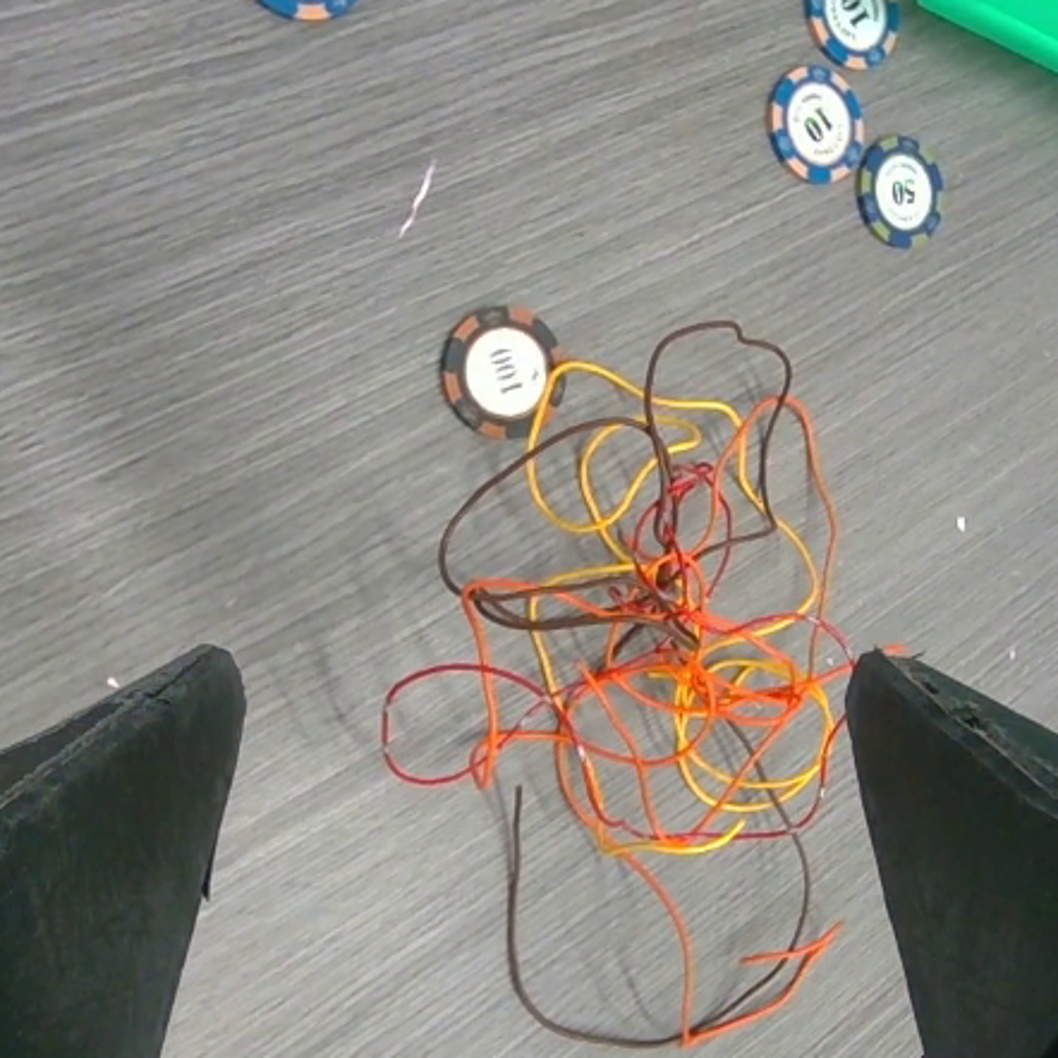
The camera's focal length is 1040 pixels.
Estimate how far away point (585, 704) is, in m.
0.338
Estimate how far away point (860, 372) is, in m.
0.378
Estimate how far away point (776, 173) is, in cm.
35.7
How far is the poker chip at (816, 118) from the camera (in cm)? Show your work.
Actual size ≈ 4.0 cm
Edges: (816, 65), (816, 183)
Apparent size = 183 - 65 = 118 px
Distance = focal length × actual size / apparent size = 1040 × 4.0 / 118 = 35.3 cm
